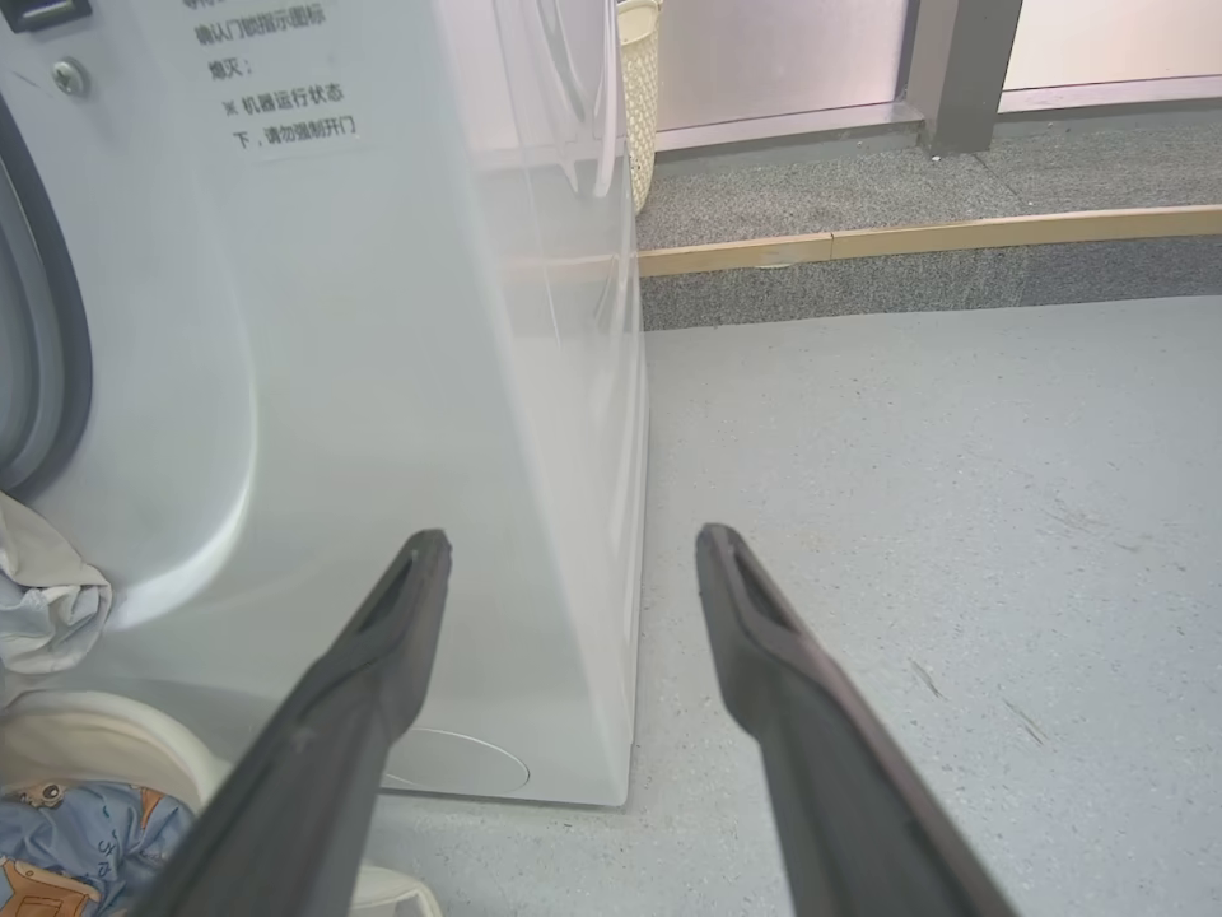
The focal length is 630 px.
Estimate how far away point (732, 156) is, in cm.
101.1
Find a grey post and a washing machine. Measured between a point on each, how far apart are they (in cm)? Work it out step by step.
Grey post: at (946, 46), depth ≈ 82.4 cm
Washing machine: at (261, 208), depth ≈ 14.9 cm
Gap across the image ≈ 76.8 cm
Depth gap = 82.4 − 14.9 = 67.5 cm
Straight-line distance = √(gap across the image² + depth gap²) = √(76.8² + 67.5²) = 102.2 cm
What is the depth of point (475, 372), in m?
0.18
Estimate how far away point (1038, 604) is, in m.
0.51
